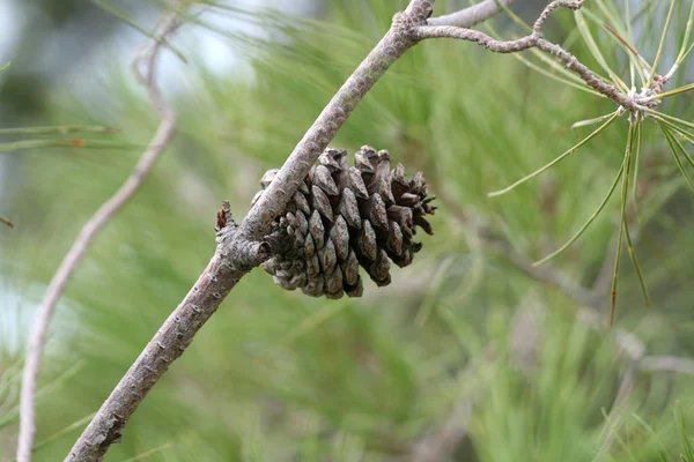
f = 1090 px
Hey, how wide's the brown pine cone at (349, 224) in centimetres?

5.4 centimetres.

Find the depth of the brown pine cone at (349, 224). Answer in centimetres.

42.9 centimetres.

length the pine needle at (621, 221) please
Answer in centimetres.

7.7 centimetres.

